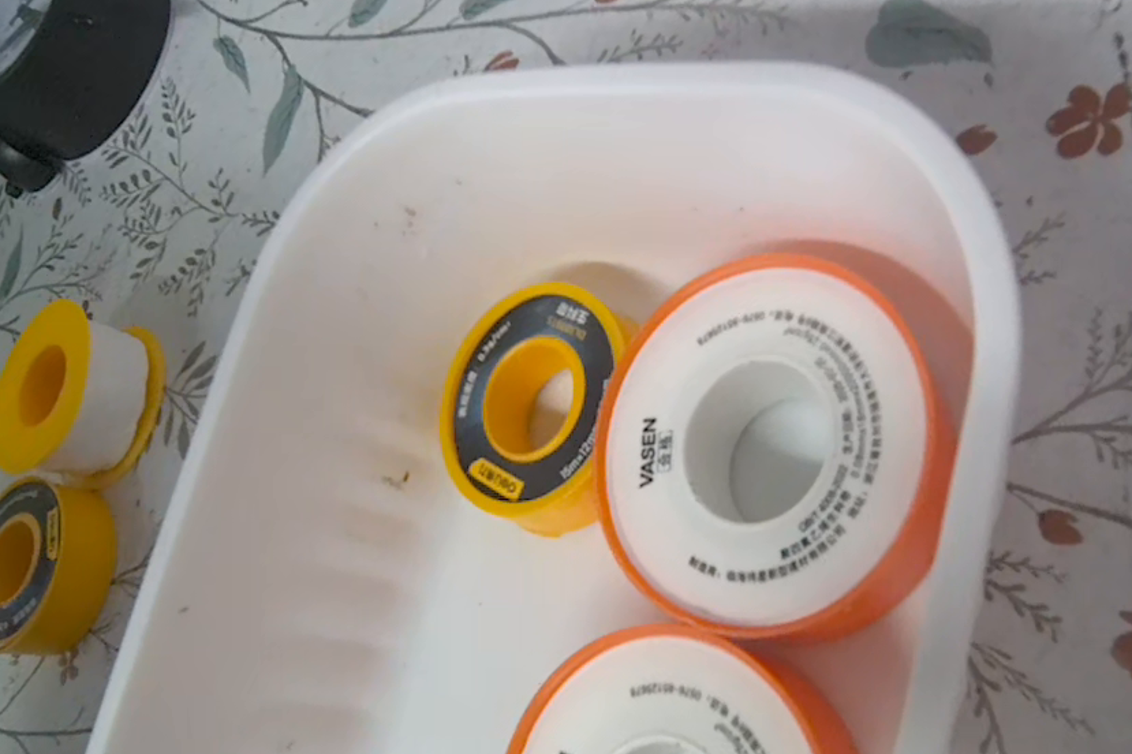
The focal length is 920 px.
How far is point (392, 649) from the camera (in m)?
0.238
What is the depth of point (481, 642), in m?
0.230
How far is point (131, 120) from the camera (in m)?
0.379
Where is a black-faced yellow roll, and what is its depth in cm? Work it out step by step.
Location: (546, 338)
Opposite edges: (508, 518), (552, 283)
Apparent span = √((552 − 508)² + (518 − 283)²) = 239 px
Actual span ≈ 5.4 cm
Distance from the camera = focal length × actual span ÷ apparent span = 920 × 5.4 ÷ 239 = 20.8 cm
